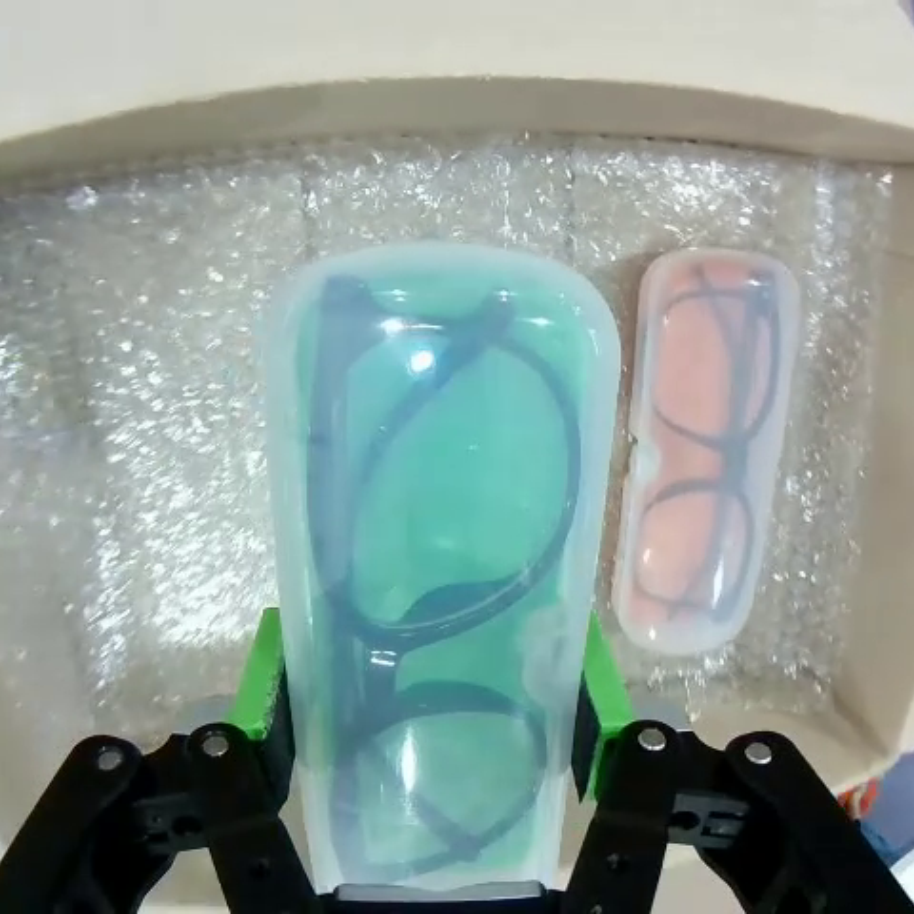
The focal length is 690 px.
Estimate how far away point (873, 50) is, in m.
0.160
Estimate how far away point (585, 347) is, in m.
0.107
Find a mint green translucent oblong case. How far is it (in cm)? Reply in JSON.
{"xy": [444, 376], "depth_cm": 10.4}
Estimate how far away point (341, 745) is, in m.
0.117
